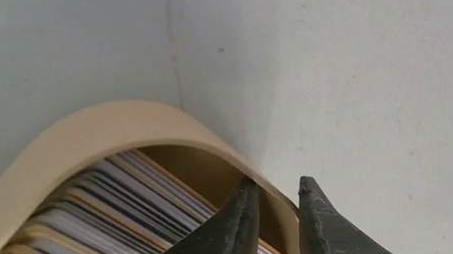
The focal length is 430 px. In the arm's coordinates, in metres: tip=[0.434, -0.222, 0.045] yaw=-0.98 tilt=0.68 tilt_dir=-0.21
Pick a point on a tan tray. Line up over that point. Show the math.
Tan tray: at (114, 127)
Spot straight below the gripper: (236, 146)
Gap right in the picture: about -0.047 m
Gap up in the picture: about 0.024 m
Picture right, in the arm's axes = (cos(yaw), sin(yaw)) = (cos(-0.98), sin(-0.98)) = (0.557, -0.830)
Picture up, in the arm's axes = (-sin(yaw), cos(yaw)) = (0.830, 0.557)
Move = gap right * picture right + gap up * picture up = -0.047 * (0.557, -0.830) + 0.024 * (0.830, 0.557) = (-0.006, 0.052) m
Goal = tip + move = (0.434, -0.222) + (-0.006, 0.052) = (0.428, -0.170) m
Length of the move = sqrt((-0.006)^2 + 0.052^2) = 0.052 m
Already lined up (within 0.02 m)? 0.052 >= 0.02, so no
